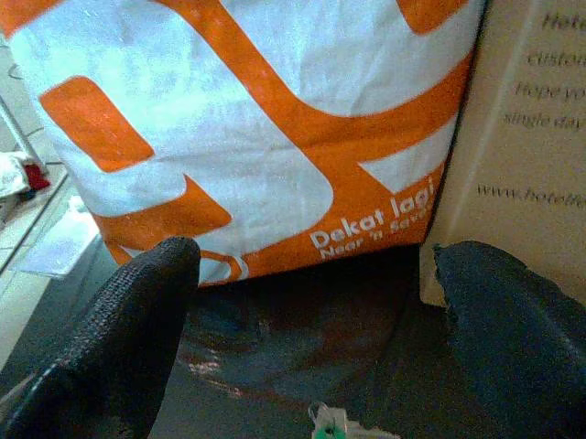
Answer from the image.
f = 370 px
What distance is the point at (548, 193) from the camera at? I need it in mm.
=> 203
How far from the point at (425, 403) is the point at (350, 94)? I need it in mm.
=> 203
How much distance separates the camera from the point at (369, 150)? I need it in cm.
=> 23.0
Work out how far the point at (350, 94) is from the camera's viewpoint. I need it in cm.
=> 20.3
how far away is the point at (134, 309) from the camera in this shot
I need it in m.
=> 0.065
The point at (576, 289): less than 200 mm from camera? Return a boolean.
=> false
